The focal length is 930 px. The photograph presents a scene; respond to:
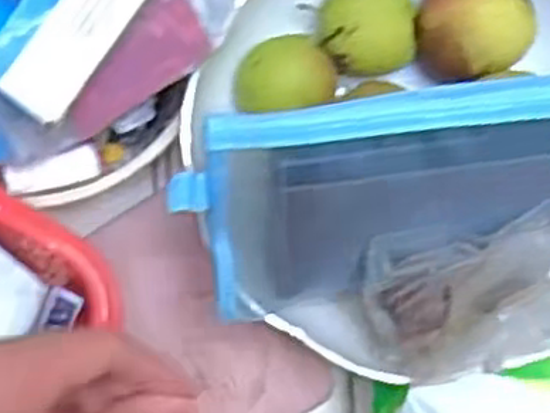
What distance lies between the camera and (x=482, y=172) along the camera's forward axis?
0.46 metres

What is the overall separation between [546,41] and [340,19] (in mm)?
106

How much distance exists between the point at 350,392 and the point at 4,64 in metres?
0.28

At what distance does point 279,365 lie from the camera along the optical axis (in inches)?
21.56

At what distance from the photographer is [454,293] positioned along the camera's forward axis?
0.48 meters

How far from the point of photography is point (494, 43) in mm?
513

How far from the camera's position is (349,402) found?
0.56m

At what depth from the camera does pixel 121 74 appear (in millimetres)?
459

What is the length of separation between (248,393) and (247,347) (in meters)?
0.03

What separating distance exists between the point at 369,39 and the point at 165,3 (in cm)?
11.2

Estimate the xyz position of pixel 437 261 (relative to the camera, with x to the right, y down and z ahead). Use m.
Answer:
(0.075, 0.026, 0.469)

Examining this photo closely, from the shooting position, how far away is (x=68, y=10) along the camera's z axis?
1.373 ft

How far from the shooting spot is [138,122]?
54.3 centimetres

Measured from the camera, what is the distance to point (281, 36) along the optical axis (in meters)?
0.52

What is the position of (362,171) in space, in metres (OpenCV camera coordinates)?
(0.038, -0.016, 0.440)

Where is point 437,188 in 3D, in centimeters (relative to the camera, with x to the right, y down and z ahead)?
(7.4, -0.9, 45.8)
